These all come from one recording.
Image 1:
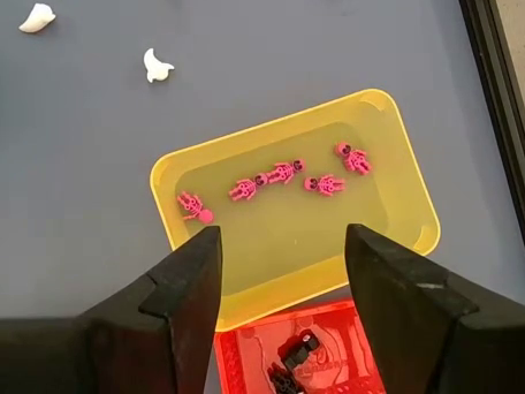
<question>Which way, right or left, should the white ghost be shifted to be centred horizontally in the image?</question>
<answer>right</answer>
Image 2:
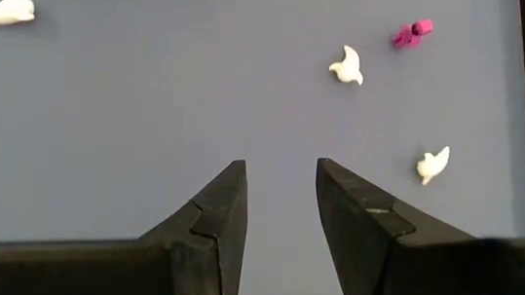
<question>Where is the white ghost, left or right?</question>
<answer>left</answer>
